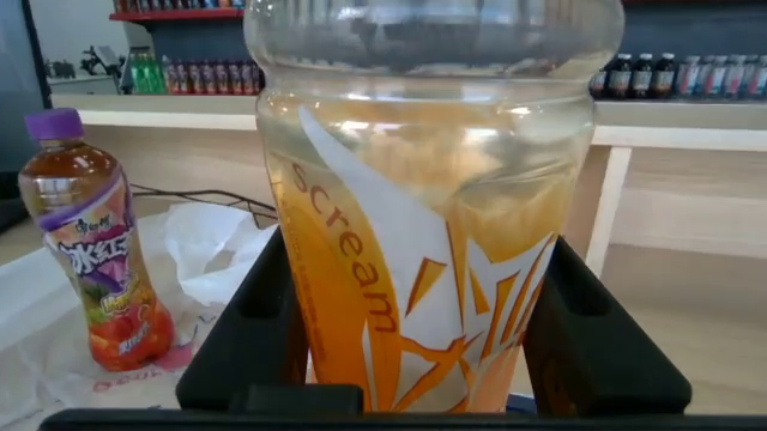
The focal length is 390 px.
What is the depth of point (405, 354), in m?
0.08
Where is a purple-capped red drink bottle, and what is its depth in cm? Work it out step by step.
Position in the image: (103, 287)
Endpoints: (41, 112), (151, 361)
Size in the image = sqrt((151 - 41)^2 + (361 - 112)^2) = 272 px
Actual size: about 21.5 cm
Depth = focal length * actual size / size in the image = 390 * 21.5 / 272 = 30.8 cm
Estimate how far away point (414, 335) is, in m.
0.07
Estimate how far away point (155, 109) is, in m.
0.52
